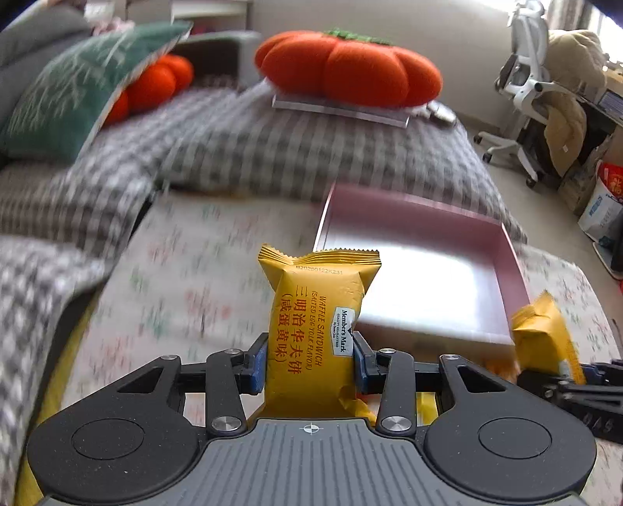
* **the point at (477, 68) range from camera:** 1.520 m.
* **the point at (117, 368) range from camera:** 0.218 m.
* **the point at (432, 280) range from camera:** 0.328 m.
